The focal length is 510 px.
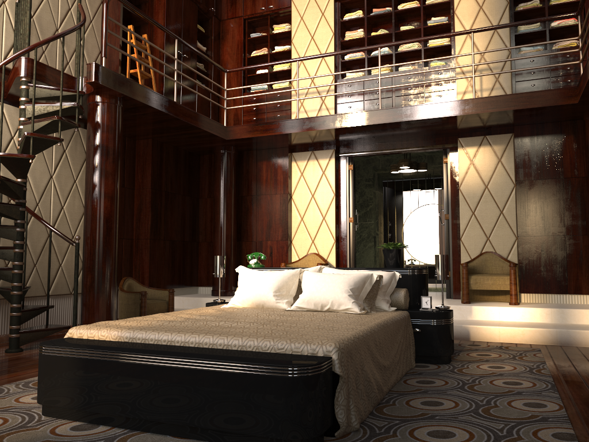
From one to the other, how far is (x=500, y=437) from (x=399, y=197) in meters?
6.21

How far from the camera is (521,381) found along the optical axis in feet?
9.85

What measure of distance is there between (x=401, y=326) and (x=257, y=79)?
511 centimetres

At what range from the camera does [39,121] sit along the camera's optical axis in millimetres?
4032

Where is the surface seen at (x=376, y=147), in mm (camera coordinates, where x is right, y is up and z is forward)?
(1032, 931, 6425)

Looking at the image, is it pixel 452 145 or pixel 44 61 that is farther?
pixel 452 145

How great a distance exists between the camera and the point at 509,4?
592 centimetres

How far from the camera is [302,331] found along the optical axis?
7.92 ft

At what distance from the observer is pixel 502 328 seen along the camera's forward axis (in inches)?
177

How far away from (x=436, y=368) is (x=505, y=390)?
2.03ft

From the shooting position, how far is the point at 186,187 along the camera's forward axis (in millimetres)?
6830

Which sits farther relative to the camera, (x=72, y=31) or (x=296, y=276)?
(x=72, y=31)

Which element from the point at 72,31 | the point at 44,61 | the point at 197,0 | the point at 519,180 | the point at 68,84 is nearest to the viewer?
the point at 72,31

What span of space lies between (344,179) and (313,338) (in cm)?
454

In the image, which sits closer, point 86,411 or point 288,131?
point 86,411

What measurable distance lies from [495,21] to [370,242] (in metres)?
3.49

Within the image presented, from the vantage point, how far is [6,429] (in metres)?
2.14

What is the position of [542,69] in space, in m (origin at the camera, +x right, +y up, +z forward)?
(2.77, 1.69, 5.69)

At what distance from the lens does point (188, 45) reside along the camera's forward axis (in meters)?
5.60

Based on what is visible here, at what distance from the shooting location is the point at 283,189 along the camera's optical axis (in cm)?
663

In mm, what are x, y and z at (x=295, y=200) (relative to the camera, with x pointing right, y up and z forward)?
(19, 266, 6647)

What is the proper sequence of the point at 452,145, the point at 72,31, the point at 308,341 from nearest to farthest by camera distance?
the point at 308,341 → the point at 72,31 → the point at 452,145

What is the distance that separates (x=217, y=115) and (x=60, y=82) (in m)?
2.98
